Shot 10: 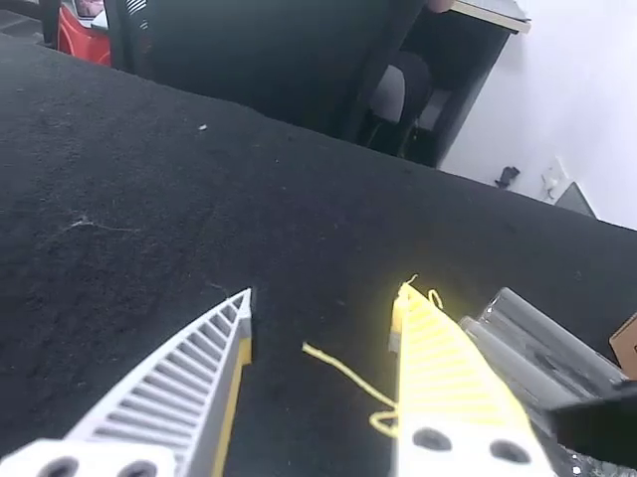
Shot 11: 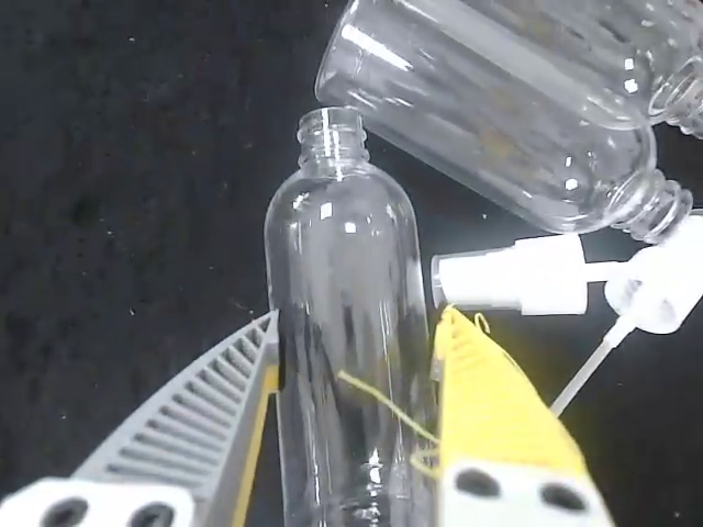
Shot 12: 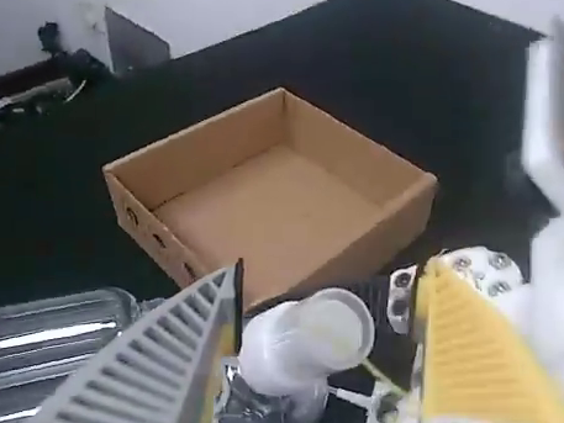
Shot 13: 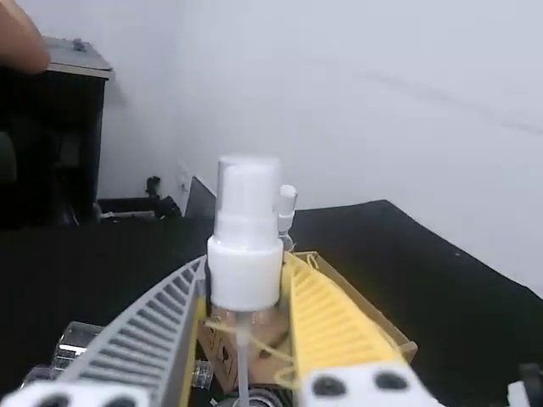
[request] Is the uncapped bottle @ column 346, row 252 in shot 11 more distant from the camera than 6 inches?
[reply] no
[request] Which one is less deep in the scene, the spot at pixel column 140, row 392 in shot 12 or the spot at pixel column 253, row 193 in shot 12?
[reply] the spot at pixel column 140, row 392 in shot 12
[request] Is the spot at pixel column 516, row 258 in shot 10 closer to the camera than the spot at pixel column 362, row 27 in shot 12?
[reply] yes
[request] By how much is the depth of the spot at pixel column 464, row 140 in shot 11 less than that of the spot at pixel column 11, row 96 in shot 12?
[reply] 60 inches
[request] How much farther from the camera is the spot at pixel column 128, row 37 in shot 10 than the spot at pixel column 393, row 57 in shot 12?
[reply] 4 inches
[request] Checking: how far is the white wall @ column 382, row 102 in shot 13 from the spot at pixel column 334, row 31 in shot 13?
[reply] approximately 8 inches
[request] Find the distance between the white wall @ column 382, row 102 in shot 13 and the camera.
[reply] approximately 28 inches
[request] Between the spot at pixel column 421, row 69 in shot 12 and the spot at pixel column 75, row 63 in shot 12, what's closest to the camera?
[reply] the spot at pixel column 421, row 69 in shot 12
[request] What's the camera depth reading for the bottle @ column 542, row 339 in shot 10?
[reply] approximately 10 inches
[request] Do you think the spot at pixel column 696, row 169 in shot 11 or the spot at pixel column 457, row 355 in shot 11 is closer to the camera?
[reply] the spot at pixel column 457, row 355 in shot 11
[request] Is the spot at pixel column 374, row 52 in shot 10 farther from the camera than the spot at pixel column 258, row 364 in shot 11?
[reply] yes
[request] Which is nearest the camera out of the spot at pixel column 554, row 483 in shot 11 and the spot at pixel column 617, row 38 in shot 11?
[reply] the spot at pixel column 554, row 483 in shot 11
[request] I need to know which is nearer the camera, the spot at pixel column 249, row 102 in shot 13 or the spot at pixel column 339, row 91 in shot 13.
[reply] the spot at pixel column 339, row 91 in shot 13
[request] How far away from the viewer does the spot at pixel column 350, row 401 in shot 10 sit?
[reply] approximately 9 inches
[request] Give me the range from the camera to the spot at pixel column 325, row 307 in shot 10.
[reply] approximately 11 inches
